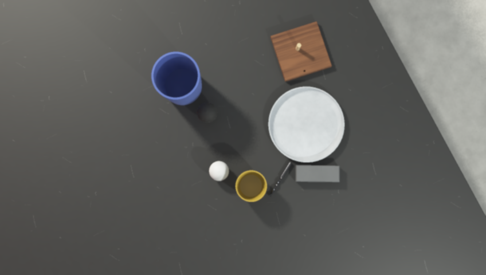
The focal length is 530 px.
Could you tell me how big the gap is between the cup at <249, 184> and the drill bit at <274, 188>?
1.6 cm
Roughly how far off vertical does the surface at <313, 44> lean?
90°
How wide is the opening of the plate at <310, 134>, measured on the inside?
14.5 cm
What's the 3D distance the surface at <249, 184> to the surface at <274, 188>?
4.9 cm
